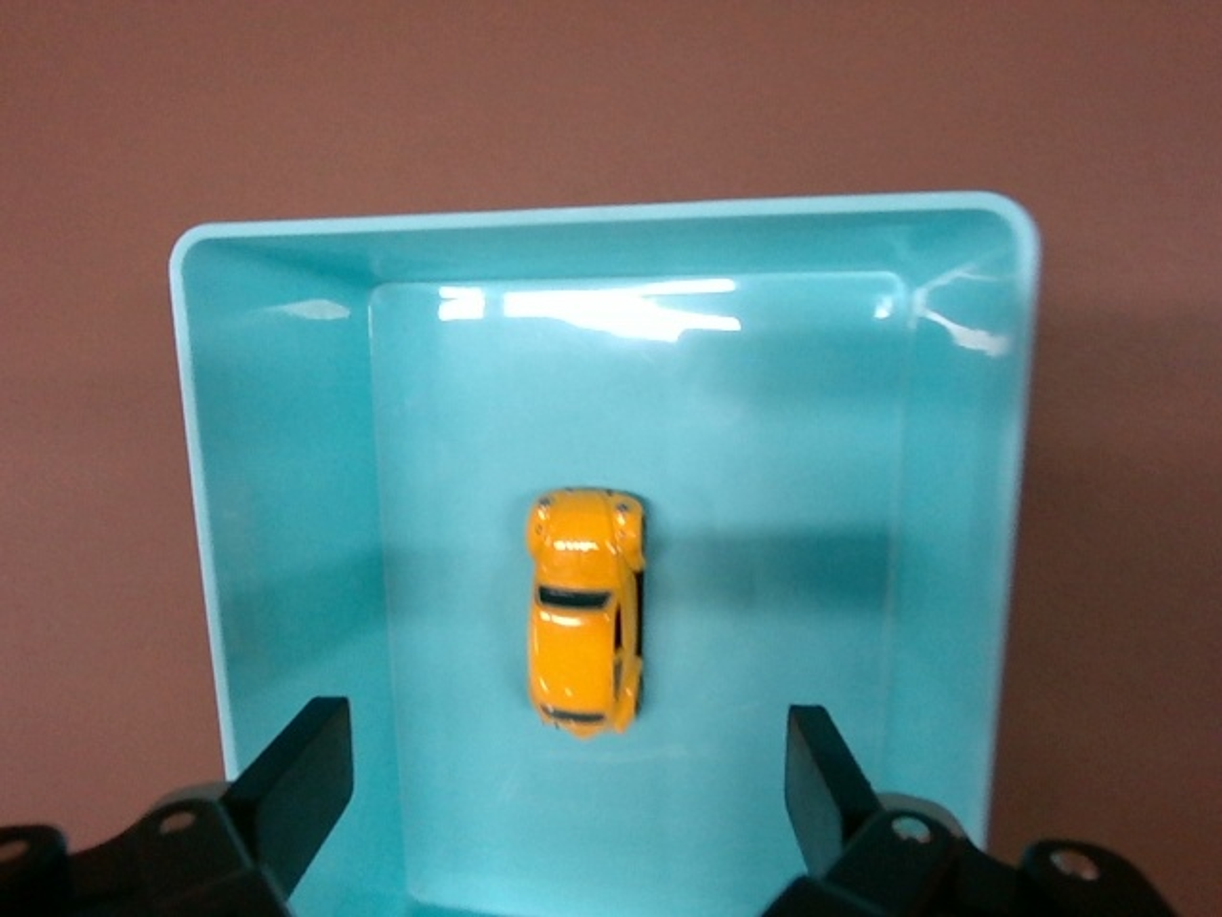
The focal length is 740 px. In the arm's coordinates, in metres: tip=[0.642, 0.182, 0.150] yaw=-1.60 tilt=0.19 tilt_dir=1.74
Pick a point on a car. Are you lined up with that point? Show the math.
Car: pixel (587, 612)
Where the gripper would land: (661, 567)
Gap right in the picture ≈ -0.023 m
Gap up in the picture ≈ -0.008 m
Picture right, in the arm's axes = (cos(yaw), sin(yaw)) = (cos(-1.60), sin(-1.60)) = (-0.029, -1.000)
Picture up, in the arm's axes = (-sin(yaw), cos(yaw)) = (1.000, -0.029)
Move = gap right × picture right + gap up × picture up = -0.023 × (-0.029, -1.000) + (-0.008) × (1.000, -0.029) = (-0.007, 0.023) m
New position = tip + move = (0.642, 0.182) + (-0.007, 0.023) = (0.635, 0.205) m
Distance to move = √((-0.007)² + 0.023²) = 0.024 m
Lined up (within 0.02 m)? 0.024 ≥ 0.02, so no
